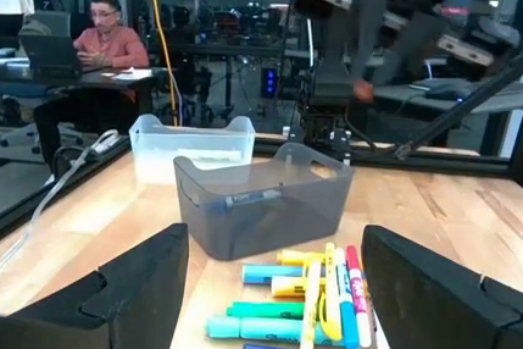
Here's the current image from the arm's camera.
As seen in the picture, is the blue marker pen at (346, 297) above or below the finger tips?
below
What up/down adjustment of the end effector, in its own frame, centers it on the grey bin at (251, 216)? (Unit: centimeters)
down 13 cm
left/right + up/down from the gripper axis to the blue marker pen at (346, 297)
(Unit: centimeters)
right 8 cm; down 16 cm
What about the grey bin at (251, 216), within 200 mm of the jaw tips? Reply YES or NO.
NO
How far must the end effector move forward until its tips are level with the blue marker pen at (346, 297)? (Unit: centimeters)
18 cm
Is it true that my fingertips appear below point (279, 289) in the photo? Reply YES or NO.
NO
